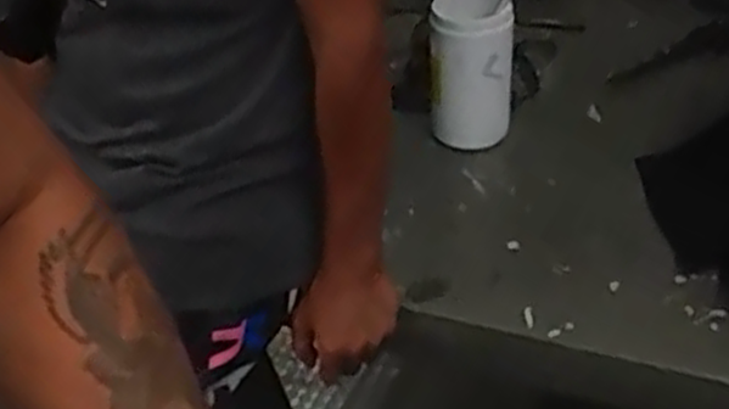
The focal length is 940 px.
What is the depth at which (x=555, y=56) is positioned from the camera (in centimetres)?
126.2

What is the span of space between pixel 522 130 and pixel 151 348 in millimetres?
800

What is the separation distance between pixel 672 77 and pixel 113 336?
85.6 cm

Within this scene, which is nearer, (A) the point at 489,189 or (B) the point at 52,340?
(B) the point at 52,340

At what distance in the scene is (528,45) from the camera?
1.331m

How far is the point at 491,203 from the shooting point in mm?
1057

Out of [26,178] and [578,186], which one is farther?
[578,186]

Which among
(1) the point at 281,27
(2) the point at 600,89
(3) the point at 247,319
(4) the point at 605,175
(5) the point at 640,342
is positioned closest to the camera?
(1) the point at 281,27

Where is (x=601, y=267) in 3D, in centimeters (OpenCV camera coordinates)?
(24.4, 6.4, 94.8)

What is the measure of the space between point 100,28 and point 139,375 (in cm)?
47.2

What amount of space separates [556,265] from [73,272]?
62.4 centimetres

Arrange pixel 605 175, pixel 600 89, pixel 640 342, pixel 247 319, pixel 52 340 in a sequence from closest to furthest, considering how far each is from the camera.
pixel 52 340 → pixel 640 342 → pixel 247 319 → pixel 605 175 → pixel 600 89

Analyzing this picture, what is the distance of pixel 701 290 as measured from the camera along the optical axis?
88.7 cm

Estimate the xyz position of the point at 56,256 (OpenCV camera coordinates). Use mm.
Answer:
(-136, 23, 426)

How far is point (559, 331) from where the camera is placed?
2.862 ft

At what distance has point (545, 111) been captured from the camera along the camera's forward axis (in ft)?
3.934

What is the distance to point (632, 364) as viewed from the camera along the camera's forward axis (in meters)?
0.839

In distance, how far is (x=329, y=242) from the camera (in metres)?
0.910

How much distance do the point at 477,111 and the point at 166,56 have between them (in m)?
0.435

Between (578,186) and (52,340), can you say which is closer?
(52,340)

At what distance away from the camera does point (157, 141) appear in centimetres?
81.3

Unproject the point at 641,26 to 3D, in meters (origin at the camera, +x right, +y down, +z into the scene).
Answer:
(0.390, -0.251, 1.288)

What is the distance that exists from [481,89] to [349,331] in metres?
0.355
